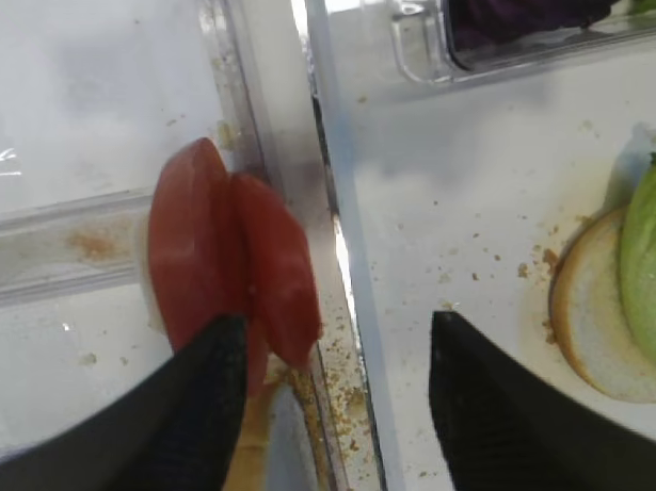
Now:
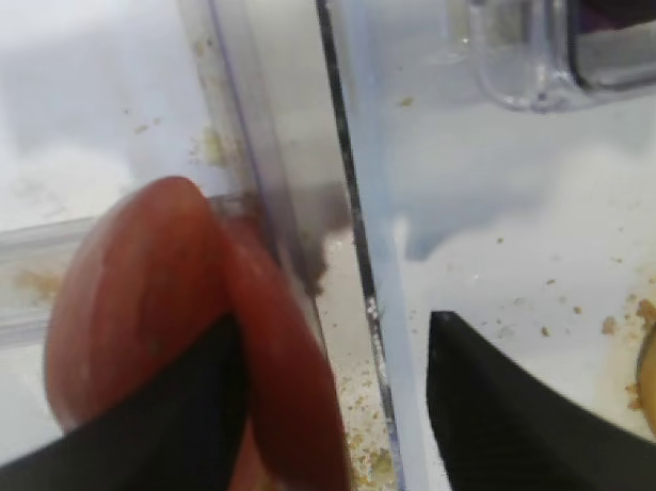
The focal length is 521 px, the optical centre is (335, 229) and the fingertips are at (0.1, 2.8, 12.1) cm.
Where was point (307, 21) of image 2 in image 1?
[291, 38]
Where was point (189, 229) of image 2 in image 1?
[221, 174]
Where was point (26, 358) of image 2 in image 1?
[68, 308]
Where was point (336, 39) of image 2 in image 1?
[312, 51]
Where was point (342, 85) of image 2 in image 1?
[317, 84]
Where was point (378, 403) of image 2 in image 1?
[350, 345]
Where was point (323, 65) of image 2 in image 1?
[303, 66]
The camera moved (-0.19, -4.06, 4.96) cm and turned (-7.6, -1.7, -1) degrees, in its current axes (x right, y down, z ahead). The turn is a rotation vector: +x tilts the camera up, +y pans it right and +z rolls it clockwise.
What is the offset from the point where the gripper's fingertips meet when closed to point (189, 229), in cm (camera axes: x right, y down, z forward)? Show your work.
Match in image 1: (221, 174)
Lens distortion: small
With the camera's turn undone = (221, 174) rotated by (7.6, 1.7, 1) degrees = (236, 101)
Disparity in y = 101 - 229 = -128 px
Pixels from centre = 101 - 229 = -128 px
Depth = (focal length × move down - pixels from centre × move ahead) / disparity = (521 × (-4.06) - (-128) × 4.96) / (-128) = (-2115.26 - (-634.88)) / (-128) = -1480.38 / (-128) = 11.6 cm
Right of the camera = (x - centre x) × depth / focal length = (189 - 335) × 11.6 / 521 = -3.3 cm
Down from the camera = (y - centre y) × depth / focal length = (229 - 229) × 11.6 / 521 = 0.0 cm
From the fingertips = (right, down, depth) - fingertips = (-3.3, 0.0, 11.6) - (0.1, 2.8, 12.1) = (-3.4, -2.8, -0.5) cm
Between the fingers? no
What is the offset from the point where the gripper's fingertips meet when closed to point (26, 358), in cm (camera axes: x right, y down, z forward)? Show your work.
Match in image 1: (68, 308)
Lens distortion: small
With the camera's turn undone = (68, 308) rotated by (7.6, 1.7, 1) degrees = (89, 233)
Disparity in y = 233 - 358 = -125 px
Pixels from centre = 233 - 229 = 4 px
Depth = (focal length × move down - pixels from centre × move ahead) / disparity = (521 × (-4.06) - 4 × 4.96) / (-125) = (-2115.26 - 19.84) / (-125) = -2135.1 / (-125) = 17.1 cm
Right of the camera = (x - centre x) × depth / focal length = (26 - 335) × 17.1 / 521 = -10.1 cm
Down from the camera = (y - centre y) × depth / focal length = (358 - 229) × 17.1 / 521 = 4.2 cm
From the fingertips = (right, down, depth) - fingertips = (-10.1, 4.2, 17.1) - (0.1, 2.8, 12.1) = (-10.2, 1.4, 5.0) cm
Between the fingers? no
